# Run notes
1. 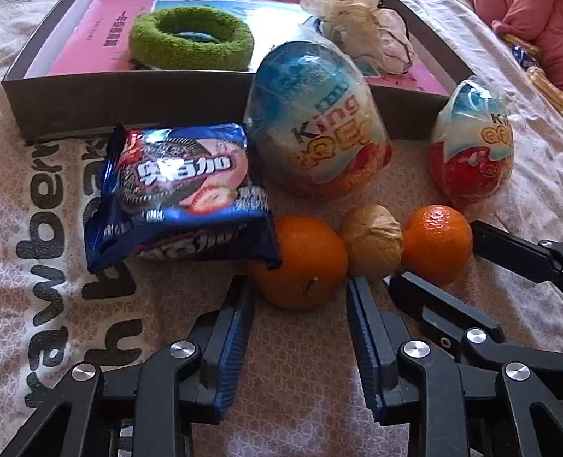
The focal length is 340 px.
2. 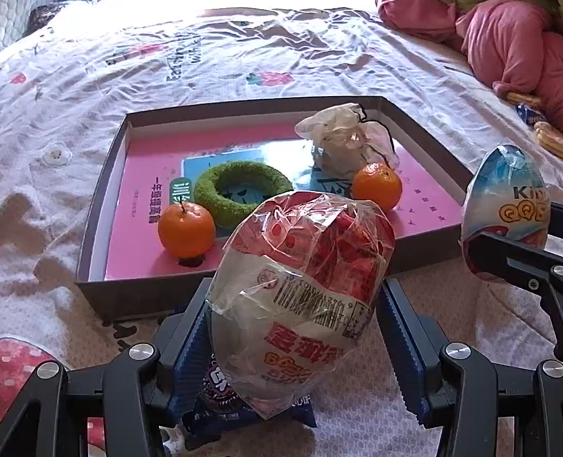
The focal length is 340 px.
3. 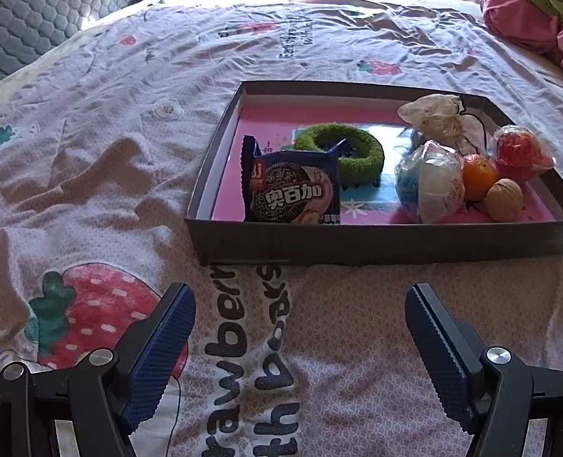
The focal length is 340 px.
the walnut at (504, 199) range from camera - 21 cm
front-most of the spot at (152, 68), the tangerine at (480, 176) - the tangerine at (480, 176)
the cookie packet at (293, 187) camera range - 20 cm
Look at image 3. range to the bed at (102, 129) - 31 cm
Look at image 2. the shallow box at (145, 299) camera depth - 18 cm
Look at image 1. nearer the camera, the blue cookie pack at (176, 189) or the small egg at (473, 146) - the blue cookie pack
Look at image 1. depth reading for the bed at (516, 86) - 33 cm
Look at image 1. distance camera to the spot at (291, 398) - 11 cm
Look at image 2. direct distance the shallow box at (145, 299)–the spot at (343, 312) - 13 cm
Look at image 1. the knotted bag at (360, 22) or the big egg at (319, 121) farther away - the knotted bag
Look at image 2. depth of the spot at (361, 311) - 9 cm
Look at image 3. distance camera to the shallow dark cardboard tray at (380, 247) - 20 cm
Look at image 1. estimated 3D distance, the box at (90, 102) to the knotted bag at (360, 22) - 19 cm
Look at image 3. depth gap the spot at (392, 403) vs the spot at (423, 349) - 6 cm
